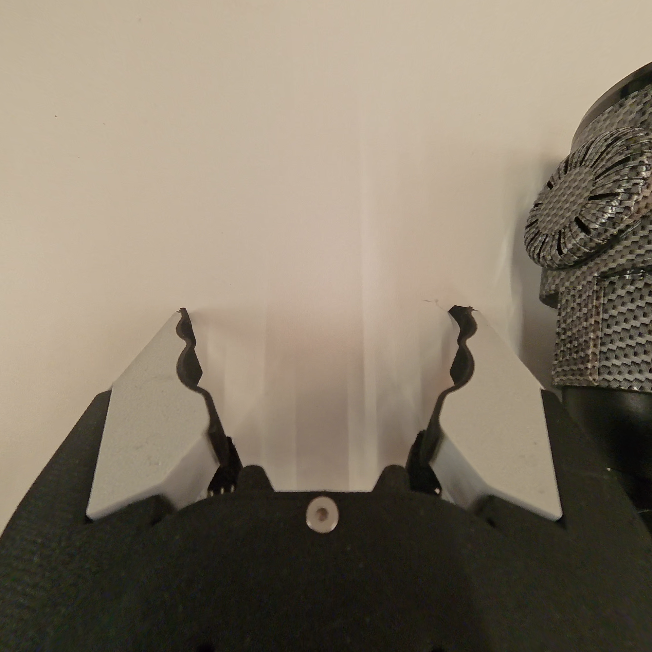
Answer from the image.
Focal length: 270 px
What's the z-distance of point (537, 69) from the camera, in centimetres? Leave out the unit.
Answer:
16.5
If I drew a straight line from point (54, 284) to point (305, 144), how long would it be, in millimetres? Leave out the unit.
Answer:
159
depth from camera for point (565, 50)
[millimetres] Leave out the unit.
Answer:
167
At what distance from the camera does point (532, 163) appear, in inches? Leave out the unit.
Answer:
6.1
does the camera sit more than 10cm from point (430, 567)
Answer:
nope
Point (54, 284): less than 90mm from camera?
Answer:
nope
